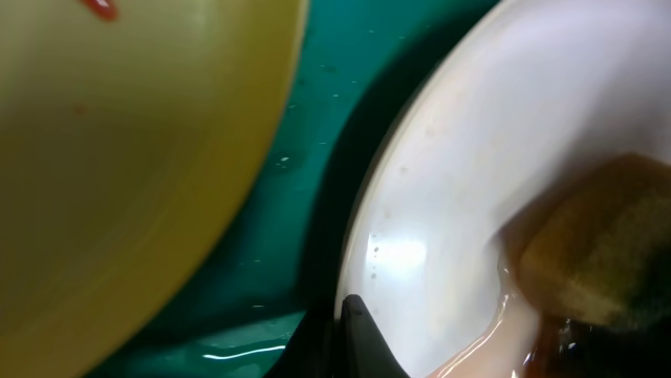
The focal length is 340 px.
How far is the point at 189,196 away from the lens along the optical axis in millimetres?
77

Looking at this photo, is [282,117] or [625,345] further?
[625,345]

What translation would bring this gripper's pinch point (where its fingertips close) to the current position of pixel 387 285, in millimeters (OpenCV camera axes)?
(16, -6, 5)

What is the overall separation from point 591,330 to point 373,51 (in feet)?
0.412

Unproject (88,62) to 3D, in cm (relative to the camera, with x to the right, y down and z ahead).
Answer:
(-4.9, -2.5, 6.6)

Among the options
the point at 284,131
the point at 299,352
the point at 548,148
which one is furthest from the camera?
the point at 548,148

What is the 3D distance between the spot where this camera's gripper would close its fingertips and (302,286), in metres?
0.011

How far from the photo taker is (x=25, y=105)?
0.213ft

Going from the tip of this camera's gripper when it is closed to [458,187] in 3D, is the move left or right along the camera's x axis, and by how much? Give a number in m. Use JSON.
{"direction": "right", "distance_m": 0.038}

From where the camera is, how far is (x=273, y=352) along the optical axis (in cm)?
9.7

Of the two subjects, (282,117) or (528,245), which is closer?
(282,117)

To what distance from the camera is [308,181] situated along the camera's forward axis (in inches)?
3.49

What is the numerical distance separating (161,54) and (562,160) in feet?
0.400

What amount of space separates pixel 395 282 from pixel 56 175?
0.088 m

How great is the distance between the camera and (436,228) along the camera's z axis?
0.347ft

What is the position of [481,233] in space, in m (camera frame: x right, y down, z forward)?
(0.048, 0.015, 0.113)

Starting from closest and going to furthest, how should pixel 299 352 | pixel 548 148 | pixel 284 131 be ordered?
pixel 299 352
pixel 284 131
pixel 548 148

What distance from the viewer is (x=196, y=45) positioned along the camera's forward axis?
70mm

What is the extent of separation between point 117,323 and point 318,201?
0.180ft

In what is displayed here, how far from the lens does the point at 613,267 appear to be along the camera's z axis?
10.8 cm

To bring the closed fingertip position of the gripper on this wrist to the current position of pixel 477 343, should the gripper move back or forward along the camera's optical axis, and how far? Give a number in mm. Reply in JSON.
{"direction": "forward", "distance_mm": 29}

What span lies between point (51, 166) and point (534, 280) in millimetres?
142

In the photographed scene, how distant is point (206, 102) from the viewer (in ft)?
0.239

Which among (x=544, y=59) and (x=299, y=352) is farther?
(x=544, y=59)

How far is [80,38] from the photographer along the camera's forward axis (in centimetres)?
6.5

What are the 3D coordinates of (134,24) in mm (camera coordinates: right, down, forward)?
(-40, -33, 67)

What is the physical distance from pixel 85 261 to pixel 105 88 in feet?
0.119
